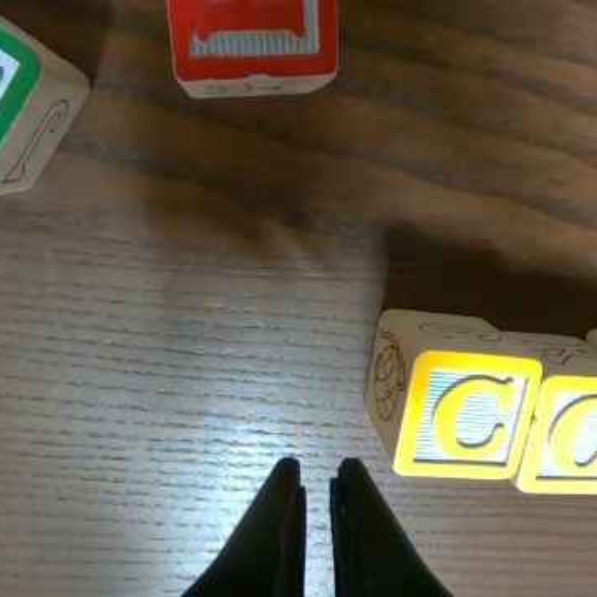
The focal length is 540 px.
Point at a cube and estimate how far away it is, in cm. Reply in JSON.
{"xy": [451, 387], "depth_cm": 11.5}
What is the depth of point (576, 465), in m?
0.125
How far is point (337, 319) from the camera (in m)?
0.140
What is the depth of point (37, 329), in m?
0.130
